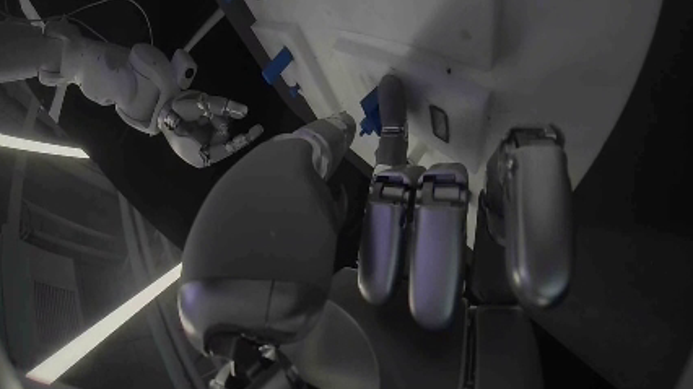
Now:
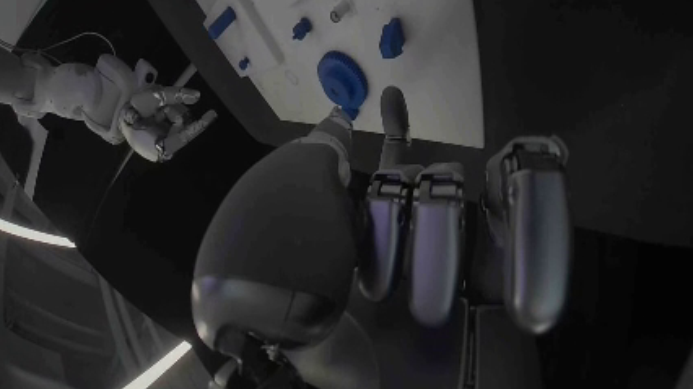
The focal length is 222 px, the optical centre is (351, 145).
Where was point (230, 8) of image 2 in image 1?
[287, 50]
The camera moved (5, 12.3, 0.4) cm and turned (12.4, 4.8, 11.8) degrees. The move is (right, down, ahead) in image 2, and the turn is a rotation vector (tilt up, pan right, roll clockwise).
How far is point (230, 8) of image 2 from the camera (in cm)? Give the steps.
Same point in image 1: (287, 50)
Lens distortion: too large to triangulate
Depth ≈ 23.7 cm
